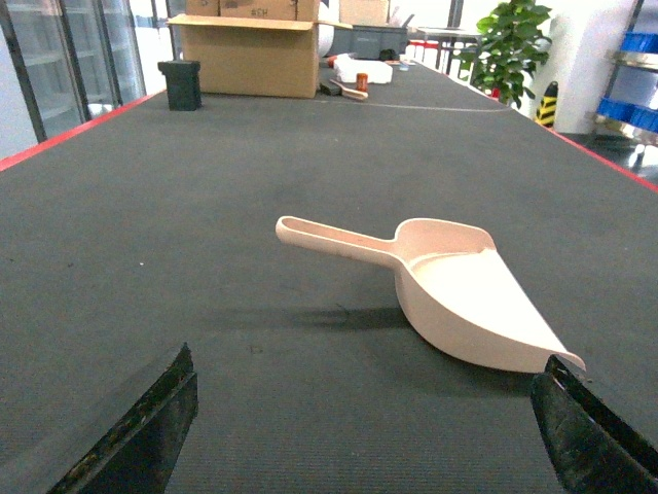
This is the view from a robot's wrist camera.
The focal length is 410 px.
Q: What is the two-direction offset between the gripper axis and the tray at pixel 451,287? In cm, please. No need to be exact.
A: 12 centimeters right / 21 centimeters down
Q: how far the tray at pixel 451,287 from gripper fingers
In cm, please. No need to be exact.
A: 40 centimeters
